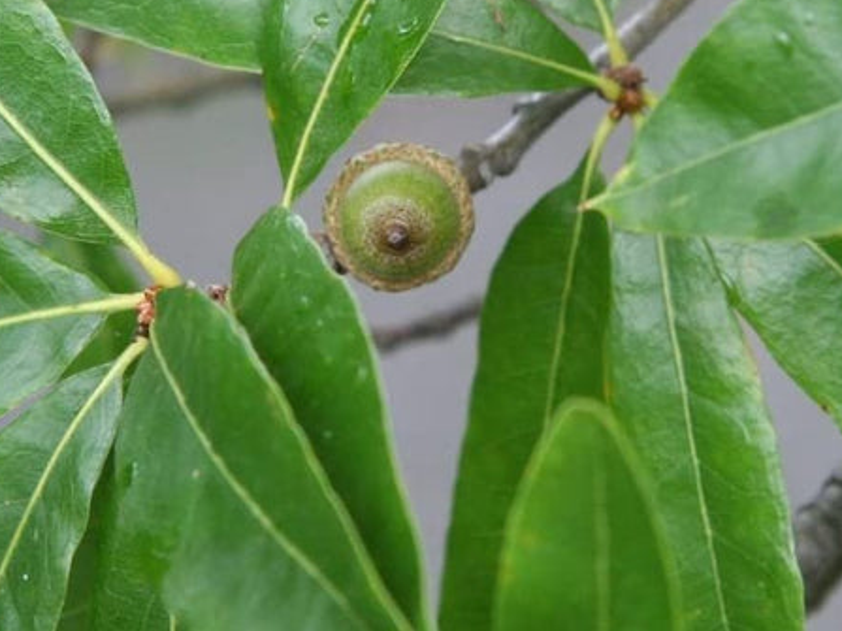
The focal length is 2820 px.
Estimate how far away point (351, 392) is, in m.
0.233
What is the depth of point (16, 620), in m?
0.265
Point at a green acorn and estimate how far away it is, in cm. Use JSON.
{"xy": [398, 215], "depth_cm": 26.3}
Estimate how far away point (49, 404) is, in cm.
26.6
